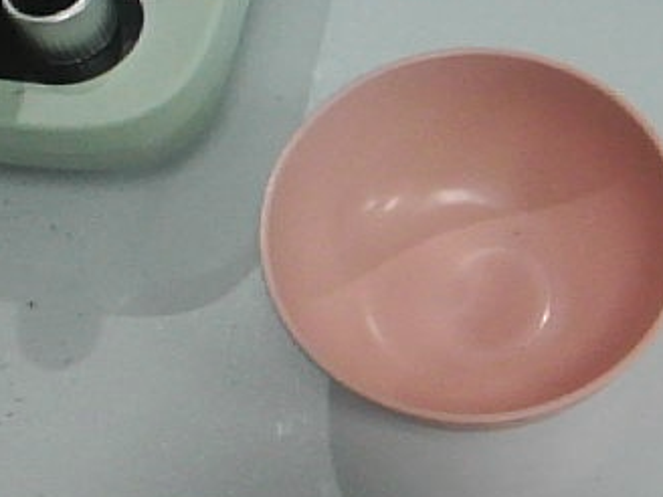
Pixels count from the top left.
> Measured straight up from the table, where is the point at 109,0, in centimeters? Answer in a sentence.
It's 7.0 cm up.
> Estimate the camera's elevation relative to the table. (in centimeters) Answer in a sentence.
The camera is at 33.1 cm.
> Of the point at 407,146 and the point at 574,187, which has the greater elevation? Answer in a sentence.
The point at 407,146 is higher.
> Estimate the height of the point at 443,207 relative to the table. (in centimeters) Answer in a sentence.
It's 2.4 cm up.
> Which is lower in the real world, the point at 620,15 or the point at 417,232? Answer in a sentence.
It's the point at 620,15.
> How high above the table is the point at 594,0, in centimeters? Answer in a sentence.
Its height is 0.0 cm.
